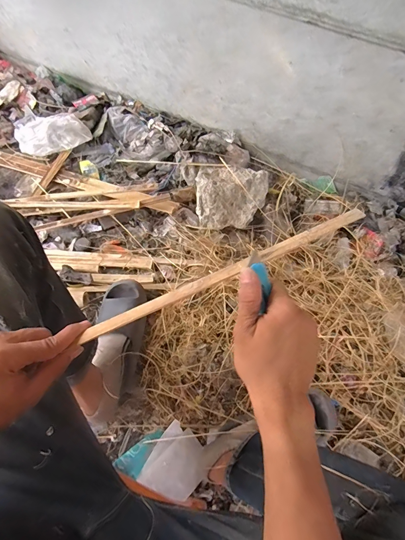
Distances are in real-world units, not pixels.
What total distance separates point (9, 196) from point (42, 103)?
42.4cm

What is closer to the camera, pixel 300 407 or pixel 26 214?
pixel 300 407

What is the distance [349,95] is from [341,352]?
665 millimetres

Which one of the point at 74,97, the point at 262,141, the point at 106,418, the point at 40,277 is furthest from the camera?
the point at 74,97

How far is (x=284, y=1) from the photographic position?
72.1 cm

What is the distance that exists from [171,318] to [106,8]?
90.9 centimetres

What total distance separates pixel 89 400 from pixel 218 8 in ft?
3.217

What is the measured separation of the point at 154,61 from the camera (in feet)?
3.258

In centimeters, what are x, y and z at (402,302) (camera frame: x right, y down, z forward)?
(55.3, 9.1, 87.1)

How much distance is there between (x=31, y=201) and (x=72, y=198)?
115mm

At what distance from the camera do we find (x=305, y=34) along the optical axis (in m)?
0.762

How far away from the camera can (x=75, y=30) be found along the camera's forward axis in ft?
3.343

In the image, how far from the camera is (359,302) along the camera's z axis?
882 millimetres

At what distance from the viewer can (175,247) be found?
3.052ft

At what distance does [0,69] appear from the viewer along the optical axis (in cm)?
120.5

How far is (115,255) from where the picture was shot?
0.899 m

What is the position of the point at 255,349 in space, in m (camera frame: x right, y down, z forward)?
(0.051, 0.077, 0.303)

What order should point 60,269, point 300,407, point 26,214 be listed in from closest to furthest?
1. point 300,407
2. point 60,269
3. point 26,214

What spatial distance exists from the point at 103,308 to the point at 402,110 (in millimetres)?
901

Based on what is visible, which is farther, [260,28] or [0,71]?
[0,71]

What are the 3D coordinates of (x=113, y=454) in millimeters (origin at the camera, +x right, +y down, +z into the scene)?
(-199, 413, 705)

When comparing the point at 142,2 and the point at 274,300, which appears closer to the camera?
the point at 274,300

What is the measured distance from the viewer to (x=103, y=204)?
3.110 ft
